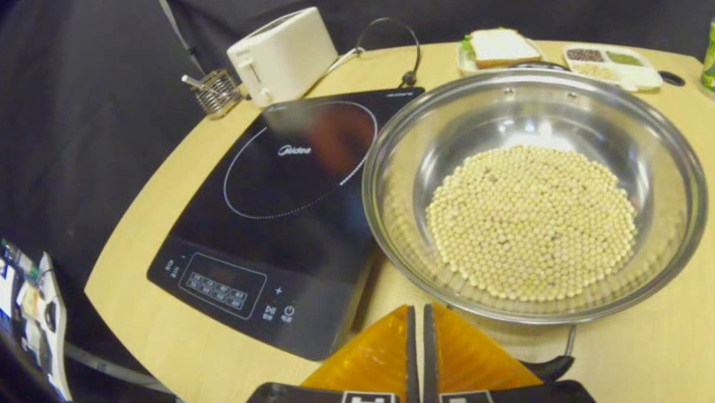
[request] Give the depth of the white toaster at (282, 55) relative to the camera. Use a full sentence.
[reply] The white toaster at (282, 55) sits 48.8 centimeters from the camera.
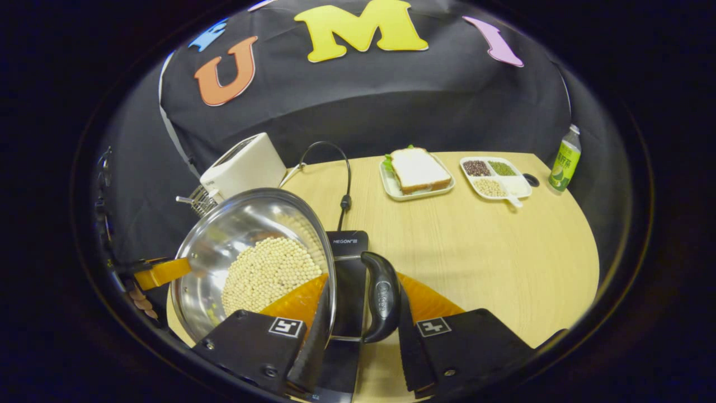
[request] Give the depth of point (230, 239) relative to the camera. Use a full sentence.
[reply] Point (230, 239) sits 22.5 centimeters from the camera.
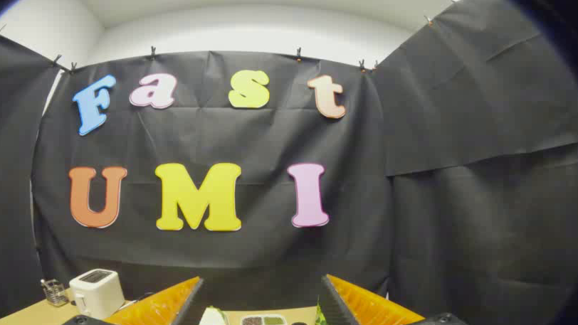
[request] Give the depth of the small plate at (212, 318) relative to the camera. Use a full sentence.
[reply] The small plate at (212, 318) sits 55.8 centimeters from the camera.
